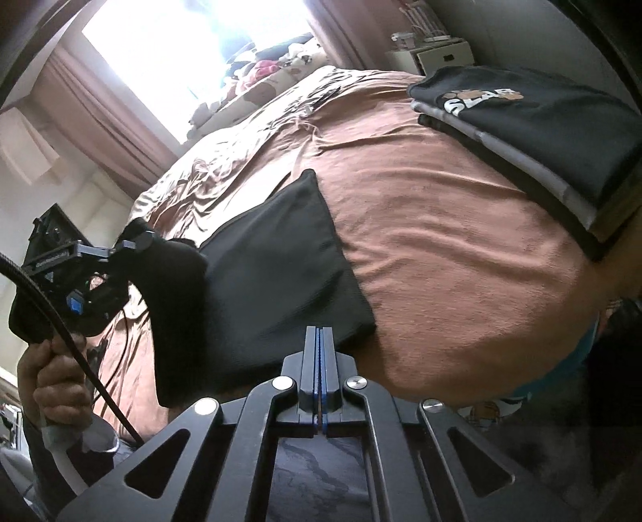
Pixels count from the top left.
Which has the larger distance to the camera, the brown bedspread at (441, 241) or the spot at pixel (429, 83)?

The spot at pixel (429, 83).

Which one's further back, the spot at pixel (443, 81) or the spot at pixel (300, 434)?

The spot at pixel (443, 81).

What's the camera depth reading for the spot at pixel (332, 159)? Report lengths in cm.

41.2 cm.

